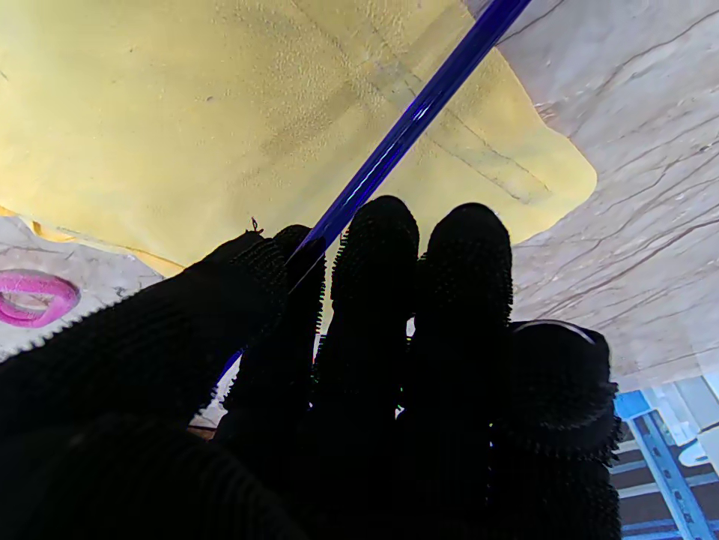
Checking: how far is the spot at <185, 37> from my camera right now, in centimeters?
9.2 cm
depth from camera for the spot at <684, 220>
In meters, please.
0.164 m
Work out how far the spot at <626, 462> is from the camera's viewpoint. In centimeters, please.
33.3 cm
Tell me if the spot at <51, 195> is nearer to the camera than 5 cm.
no
